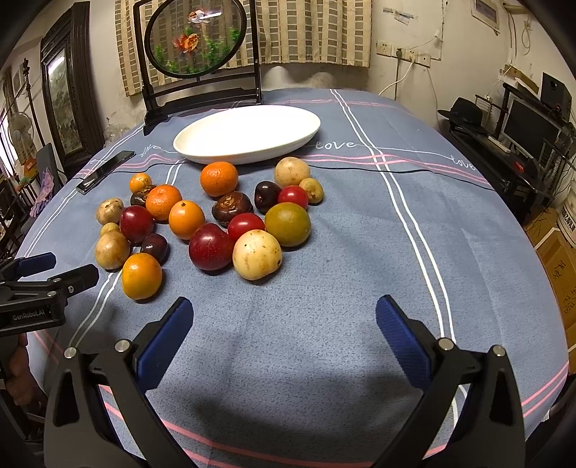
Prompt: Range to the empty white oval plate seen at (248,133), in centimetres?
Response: 37.9 centimetres

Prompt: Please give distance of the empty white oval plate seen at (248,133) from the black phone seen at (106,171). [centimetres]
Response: 32.0 centimetres

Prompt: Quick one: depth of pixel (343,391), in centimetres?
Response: 10.9 centimetres

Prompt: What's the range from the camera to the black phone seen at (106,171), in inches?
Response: 13.6 inches

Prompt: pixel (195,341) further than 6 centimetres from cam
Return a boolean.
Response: True

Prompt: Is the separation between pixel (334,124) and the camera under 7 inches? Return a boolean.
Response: False

